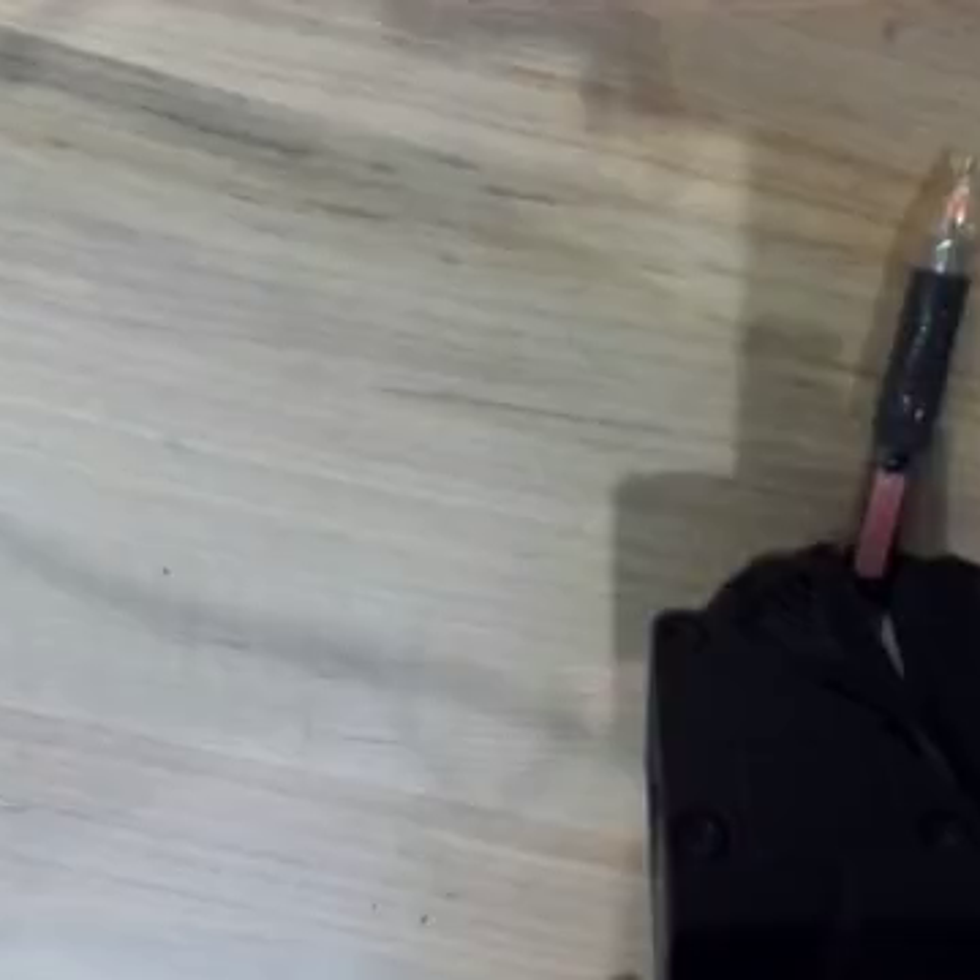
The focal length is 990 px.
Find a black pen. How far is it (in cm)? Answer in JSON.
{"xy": [910, 393], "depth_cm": 19.7}
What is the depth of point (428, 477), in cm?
20.0
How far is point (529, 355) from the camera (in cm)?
19.2
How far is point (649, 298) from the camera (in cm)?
18.9
